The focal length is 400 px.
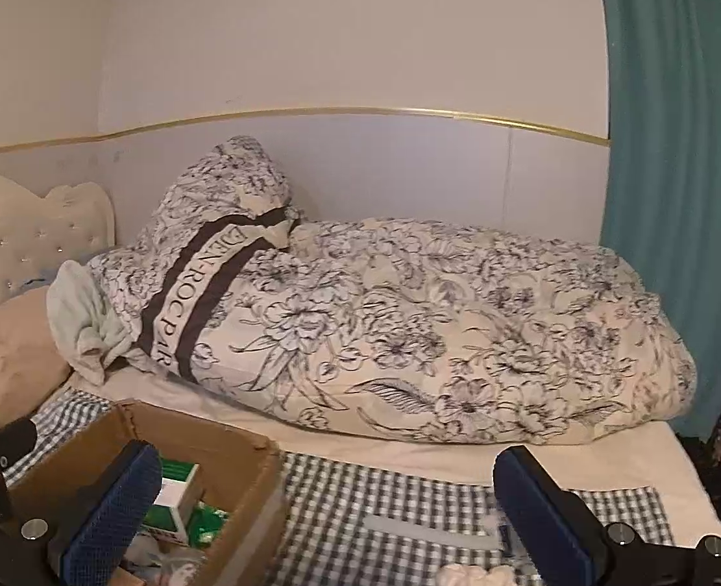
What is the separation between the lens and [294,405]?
0.602m

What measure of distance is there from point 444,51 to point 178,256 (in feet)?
3.356

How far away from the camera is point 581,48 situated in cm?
96.8

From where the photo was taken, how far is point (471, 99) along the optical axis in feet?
3.705

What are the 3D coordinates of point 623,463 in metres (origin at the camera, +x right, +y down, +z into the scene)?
(0.456, 0.273, 0.528)

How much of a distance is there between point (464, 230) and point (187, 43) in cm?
133.1

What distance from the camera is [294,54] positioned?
1220 millimetres

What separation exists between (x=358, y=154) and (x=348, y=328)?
812mm

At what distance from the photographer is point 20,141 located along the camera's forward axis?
1.100 meters

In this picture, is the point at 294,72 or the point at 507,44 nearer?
the point at 507,44

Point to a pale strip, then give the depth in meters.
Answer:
[427, 533], 0.434 meters

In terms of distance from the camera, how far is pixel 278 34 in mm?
1209

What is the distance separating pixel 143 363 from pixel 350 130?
3.115 feet

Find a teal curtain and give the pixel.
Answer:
[720, 219]

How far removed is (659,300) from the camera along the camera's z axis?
735 millimetres

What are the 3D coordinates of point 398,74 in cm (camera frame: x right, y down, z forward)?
(13.2, -71.0, 116.4)

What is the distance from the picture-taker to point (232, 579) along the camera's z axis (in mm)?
264

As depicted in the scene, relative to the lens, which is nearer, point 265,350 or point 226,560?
point 226,560

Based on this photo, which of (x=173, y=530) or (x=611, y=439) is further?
(x=611, y=439)
